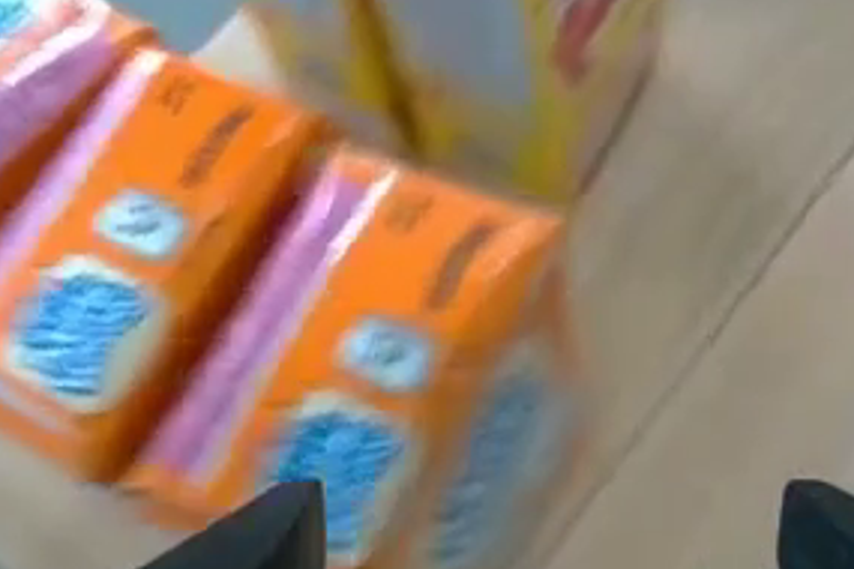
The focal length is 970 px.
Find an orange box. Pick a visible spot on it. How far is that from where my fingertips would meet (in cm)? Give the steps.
Where the fingertips would meet: at (566, 529), depth ≈ 11.0 cm
Orange box: at (67, 336), depth ≈ 14.8 cm
Ahead = object depth − fingertip depth = 14.8 − 11.0 = 3.8 cm
Right of the fingertips ≈ -7.3 cm
Down from the fingertips ≈ -2.2 cm
Total distance = √(ahead² + right² + down²) = √(3.8² + (-7.3)² + (-2.2)²) = 8.5 cm
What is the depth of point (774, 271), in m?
0.43
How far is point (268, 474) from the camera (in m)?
0.14
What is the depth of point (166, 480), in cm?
14.3
